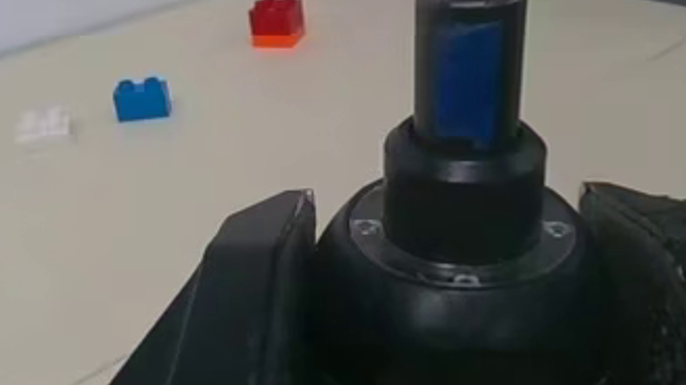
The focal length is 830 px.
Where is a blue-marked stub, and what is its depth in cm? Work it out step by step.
Location: (467, 47)
Endpoints: (465, 138), (470, 25)
Apparent span = √((470 - 465)² + (138 - 25)²) = 113 px
Real span ≈ 1.1 cm
Depth = focal length · real span / apparent span = 830 · 1.1 / 113 = 8.1 cm
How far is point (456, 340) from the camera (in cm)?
7.6
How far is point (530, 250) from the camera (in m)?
0.08
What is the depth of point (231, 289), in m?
0.07
